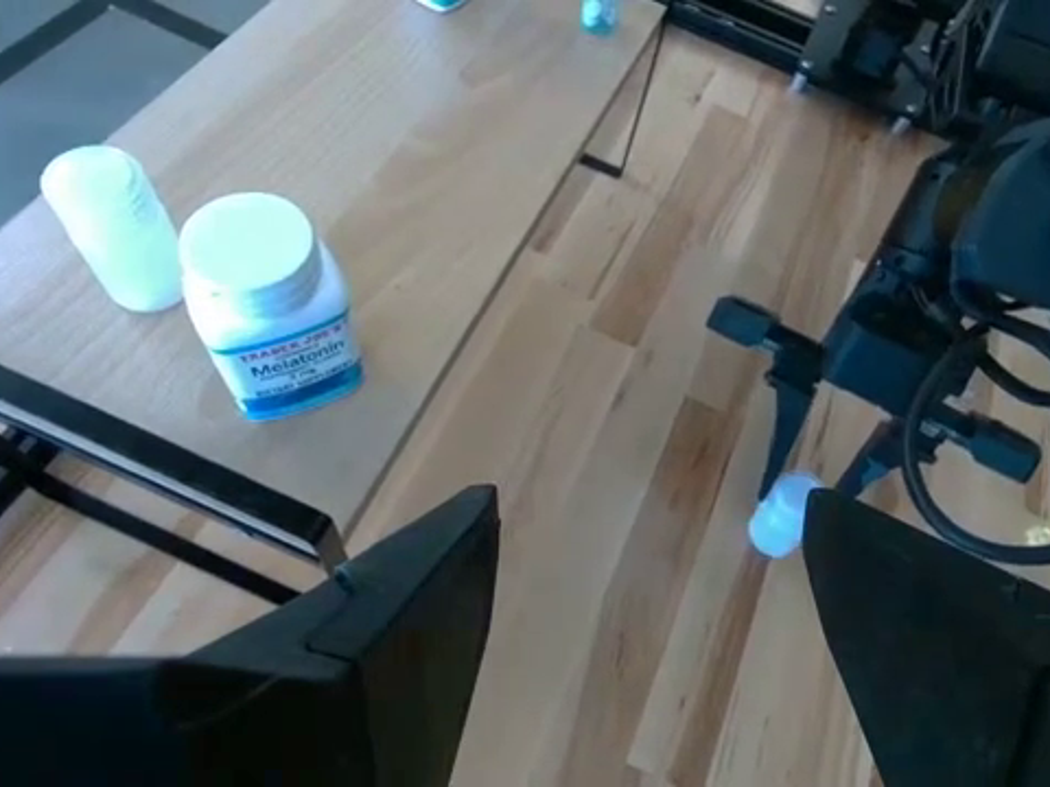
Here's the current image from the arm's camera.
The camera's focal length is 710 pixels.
Prompt: Should a person facing the camera turn right to look at the frosted white bottle at column 263, row 280?
Options: no | yes
Response: yes

Prompt: In a left-to-right scan of the image, is the frosted white bottle at column 263, row 280 met before or after the midpoint?
Options: before | after
Response: before

